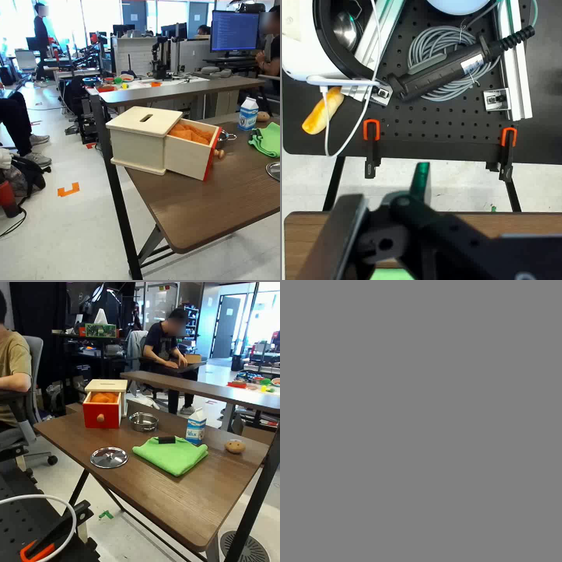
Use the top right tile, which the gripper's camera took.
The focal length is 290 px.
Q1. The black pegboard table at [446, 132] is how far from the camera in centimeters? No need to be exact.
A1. 57

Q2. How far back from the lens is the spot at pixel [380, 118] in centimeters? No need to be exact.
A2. 57

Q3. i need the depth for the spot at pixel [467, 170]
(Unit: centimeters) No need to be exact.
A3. 139

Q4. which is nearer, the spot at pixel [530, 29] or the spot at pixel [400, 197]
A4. spot at pixel [400, 197]

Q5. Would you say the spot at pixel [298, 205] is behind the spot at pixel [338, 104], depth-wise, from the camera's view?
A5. yep

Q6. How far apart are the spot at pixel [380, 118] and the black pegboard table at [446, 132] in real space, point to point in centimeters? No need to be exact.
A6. 13

